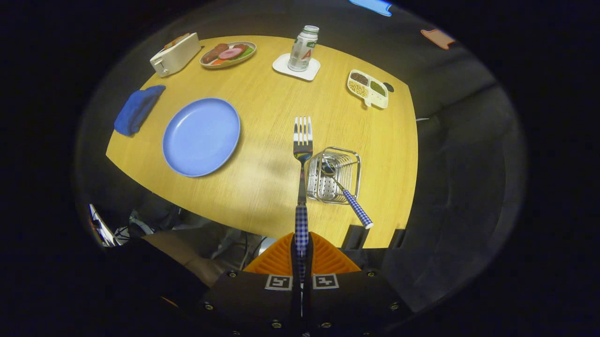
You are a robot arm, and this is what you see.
* **the coaster seen at (282, 66) distance from viewpoint:** 14.3 inches.
* **more distant of the wooden table seen at (263, 186) / the spot at pixel (418, 124):** The spot at pixel (418, 124).
* **the spot at pixel (331, 157) camera range:** 13.8 inches.
* **the spot at pixel (417, 93) camera depth:** 19.4 inches.
* **which nearer the spot at pixel (268, 174) or the spot at pixel (295, 241):** The spot at pixel (295, 241).
* **est. distance the coaster seen at (282, 66) to the spot at pixel (331, 157):** 14.5 inches.
* **depth reading for the spot at pixel (236, 116):** 11.7 inches.
